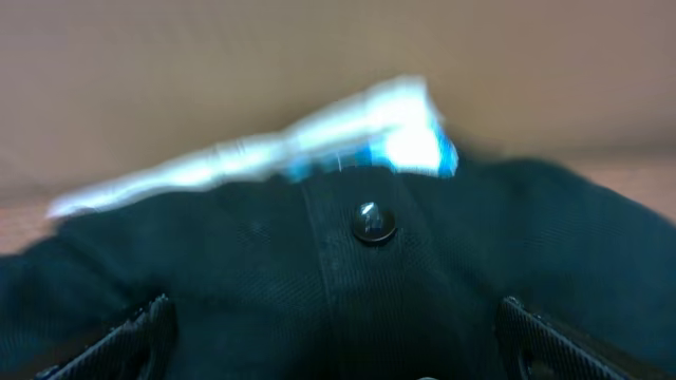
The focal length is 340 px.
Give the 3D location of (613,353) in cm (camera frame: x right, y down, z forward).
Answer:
(5.1, 3.0, 6.2)

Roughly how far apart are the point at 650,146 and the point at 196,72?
0.429 meters

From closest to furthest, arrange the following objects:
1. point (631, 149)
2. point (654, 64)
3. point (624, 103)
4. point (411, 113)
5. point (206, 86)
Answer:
point (206, 86) → point (411, 113) → point (654, 64) → point (624, 103) → point (631, 149)

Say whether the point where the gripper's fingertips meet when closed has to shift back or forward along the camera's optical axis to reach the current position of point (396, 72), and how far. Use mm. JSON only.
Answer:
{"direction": "forward", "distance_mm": 136}

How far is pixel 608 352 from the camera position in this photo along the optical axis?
6.3 cm

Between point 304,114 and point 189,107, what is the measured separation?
7.8 cm

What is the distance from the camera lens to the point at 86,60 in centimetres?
19.1

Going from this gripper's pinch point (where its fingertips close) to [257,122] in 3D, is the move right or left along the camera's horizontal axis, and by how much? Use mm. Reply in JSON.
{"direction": "left", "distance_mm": 57}

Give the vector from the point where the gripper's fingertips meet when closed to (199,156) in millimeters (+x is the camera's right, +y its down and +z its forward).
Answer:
(-109, -60, 180)

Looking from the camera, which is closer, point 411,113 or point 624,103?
point 411,113

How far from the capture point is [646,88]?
0.289 m

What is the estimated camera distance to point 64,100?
0.698ft

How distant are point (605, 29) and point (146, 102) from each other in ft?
1.020

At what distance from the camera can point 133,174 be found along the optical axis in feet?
0.939

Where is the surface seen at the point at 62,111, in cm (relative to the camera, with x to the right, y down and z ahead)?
(-17.6, -5.0, 22.0)

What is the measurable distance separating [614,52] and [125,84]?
1.108 feet

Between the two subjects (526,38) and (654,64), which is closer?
(526,38)

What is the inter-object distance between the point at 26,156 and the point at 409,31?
28.6cm

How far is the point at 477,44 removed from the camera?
0.731ft

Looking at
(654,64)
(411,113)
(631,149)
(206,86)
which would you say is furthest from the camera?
(631,149)

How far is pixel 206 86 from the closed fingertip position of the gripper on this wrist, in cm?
17.8

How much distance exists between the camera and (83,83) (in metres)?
0.204

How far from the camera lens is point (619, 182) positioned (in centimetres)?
31.7

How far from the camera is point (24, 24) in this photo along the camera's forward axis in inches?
6.70

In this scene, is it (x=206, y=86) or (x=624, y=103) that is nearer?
(x=206, y=86)

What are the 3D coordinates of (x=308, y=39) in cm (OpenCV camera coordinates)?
(-1.5, -8.7, 20.0)

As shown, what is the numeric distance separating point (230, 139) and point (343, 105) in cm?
9.1
